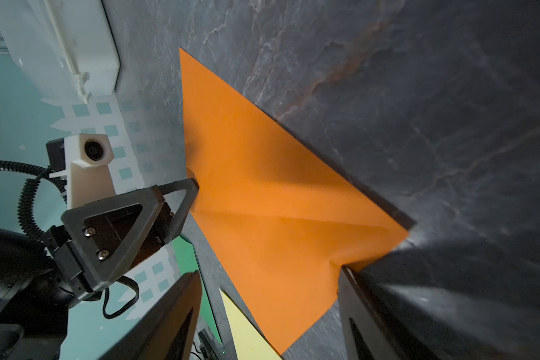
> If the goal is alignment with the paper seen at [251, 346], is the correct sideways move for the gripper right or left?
left
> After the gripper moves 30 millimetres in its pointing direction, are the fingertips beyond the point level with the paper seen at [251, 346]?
No.
